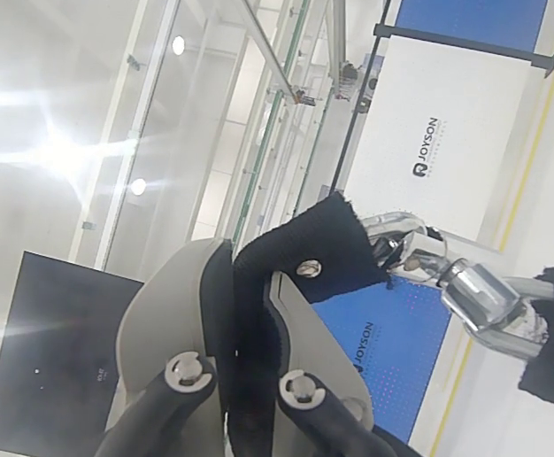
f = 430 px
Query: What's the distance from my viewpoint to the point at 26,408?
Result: 8.8 feet
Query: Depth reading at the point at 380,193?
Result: 10.1 feet
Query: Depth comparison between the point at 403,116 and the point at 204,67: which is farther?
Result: the point at 204,67
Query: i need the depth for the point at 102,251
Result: 14.0 feet
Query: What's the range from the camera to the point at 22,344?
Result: 8.9 feet
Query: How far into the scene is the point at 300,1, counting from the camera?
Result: 22.1 feet
